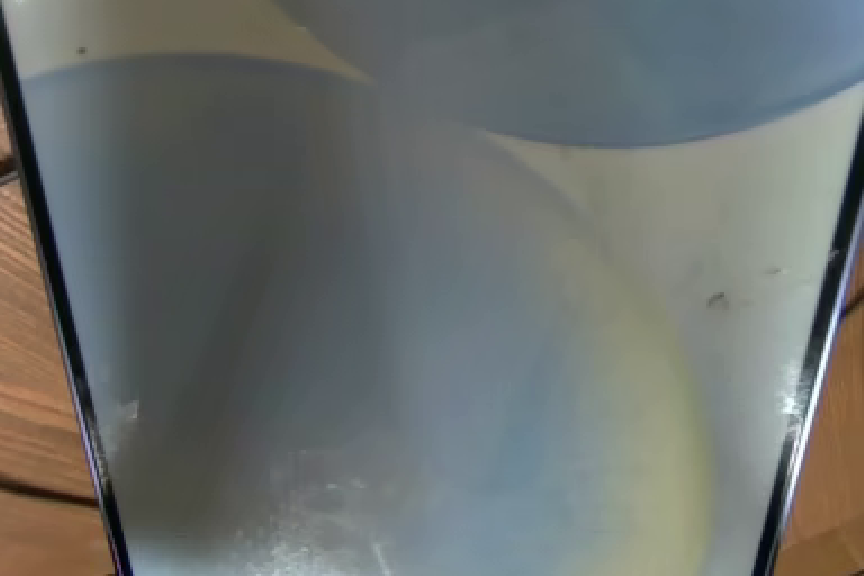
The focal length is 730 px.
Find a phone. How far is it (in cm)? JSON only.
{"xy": [446, 187], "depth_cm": 6.6}
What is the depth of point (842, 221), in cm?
6.5
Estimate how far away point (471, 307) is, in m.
0.071
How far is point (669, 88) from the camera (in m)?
0.060
